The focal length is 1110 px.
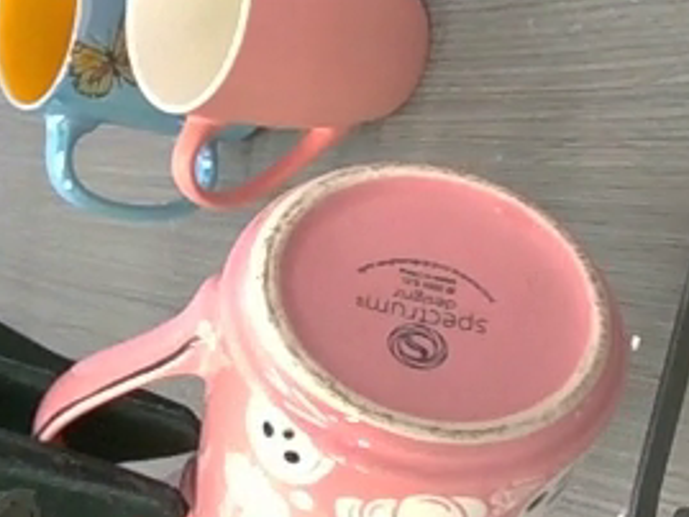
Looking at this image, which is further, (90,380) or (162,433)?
(162,433)

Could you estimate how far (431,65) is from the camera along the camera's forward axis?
0.474 metres

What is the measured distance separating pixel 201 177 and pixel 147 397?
0.185m

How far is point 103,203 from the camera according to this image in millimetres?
512

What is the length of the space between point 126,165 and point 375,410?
0.476 m

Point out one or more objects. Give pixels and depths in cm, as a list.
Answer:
- orange mug (39, 3): 53.0 cm
- pink mug (295, 21): 41.5 cm

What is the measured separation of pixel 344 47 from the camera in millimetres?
436

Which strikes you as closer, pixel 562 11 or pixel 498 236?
pixel 498 236

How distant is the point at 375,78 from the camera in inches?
17.98

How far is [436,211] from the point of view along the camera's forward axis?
237 millimetres

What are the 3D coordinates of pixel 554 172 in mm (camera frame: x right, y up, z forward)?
(79, 31, 421)

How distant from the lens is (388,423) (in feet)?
0.657

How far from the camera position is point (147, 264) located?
0.632 meters

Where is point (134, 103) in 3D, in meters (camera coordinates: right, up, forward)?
(-0.092, 0.067, 0.501)

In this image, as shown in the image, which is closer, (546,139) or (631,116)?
(631,116)

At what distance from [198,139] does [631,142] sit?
16.5 cm

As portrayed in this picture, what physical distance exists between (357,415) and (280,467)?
0.024 metres

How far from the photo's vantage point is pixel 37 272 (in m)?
0.730
